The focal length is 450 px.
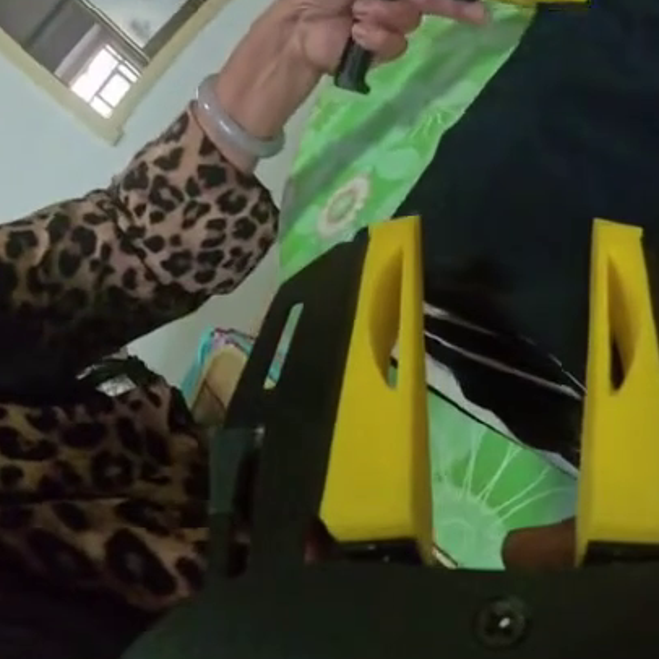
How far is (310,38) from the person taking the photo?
30.4 cm

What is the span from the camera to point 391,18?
0.287 meters

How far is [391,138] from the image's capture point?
0.413 meters

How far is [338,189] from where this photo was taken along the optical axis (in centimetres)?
44.6

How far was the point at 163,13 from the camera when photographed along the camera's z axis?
192.9cm

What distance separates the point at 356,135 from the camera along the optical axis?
478 mm

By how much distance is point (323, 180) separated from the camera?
18.97 inches

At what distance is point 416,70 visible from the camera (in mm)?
450

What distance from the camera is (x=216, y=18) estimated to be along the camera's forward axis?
202.8 cm

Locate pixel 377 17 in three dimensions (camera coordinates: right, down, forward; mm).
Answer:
(18, -223, 285)
